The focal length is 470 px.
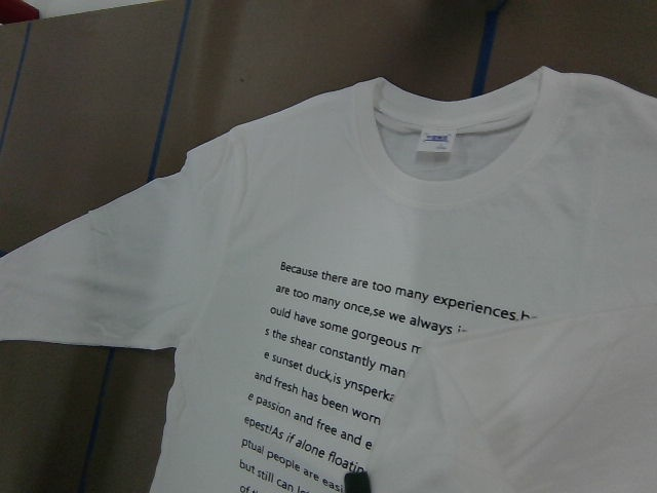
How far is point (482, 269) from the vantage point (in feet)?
1.27

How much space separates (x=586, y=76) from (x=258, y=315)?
1.195ft

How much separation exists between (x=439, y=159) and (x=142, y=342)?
404 mm

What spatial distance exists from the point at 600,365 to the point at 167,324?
43.9 centimetres

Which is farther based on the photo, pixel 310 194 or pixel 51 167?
pixel 51 167

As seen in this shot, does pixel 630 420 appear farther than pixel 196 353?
No

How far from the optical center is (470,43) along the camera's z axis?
422 mm

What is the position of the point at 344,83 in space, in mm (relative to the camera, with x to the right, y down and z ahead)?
(15, -164, 483)

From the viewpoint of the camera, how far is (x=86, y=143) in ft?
2.25

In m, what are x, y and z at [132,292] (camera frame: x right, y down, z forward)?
(-0.245, 0.059, 0.591)

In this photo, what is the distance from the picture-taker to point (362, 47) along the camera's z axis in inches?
18.80

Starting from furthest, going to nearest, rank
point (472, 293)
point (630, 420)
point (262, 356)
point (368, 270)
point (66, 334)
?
1. point (66, 334)
2. point (262, 356)
3. point (368, 270)
4. point (472, 293)
5. point (630, 420)

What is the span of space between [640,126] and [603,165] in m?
0.04

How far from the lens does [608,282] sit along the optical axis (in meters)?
0.34

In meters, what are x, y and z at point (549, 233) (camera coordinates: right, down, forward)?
(0.170, -0.009, 0.368)

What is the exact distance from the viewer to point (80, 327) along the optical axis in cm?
63.2

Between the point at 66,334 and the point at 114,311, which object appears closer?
the point at 114,311

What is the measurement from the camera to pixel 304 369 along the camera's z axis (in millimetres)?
455

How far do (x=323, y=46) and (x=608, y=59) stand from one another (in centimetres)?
26.8

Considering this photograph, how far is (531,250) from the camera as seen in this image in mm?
373

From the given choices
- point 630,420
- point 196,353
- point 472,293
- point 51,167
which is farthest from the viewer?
point 51,167

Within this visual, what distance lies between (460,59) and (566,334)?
0.827 feet

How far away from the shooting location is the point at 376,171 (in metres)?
0.45
